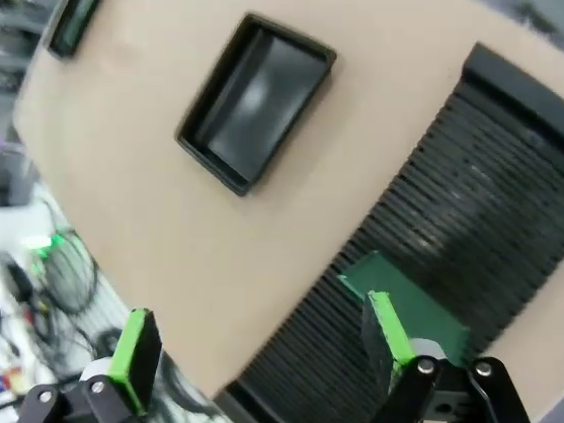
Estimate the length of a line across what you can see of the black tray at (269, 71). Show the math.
Physical size: about 18.8 cm
Edges: (211, 172), (293, 32)
Size in pixels = sqrt((293 - 211)^2 + (172 - 32)^2) = 162 px
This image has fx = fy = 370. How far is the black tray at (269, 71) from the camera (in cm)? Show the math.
Depth = focal length * physical size / size in pixels = 370 * 18.8 / 162 = 42.9 cm
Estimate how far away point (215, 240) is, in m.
0.459
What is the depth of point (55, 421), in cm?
7.9
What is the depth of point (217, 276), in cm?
45.8
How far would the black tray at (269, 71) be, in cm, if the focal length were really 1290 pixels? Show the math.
Depth = focal length * physical size / size in pixels = 1290 * 18.8 / 162 = 149.7 cm
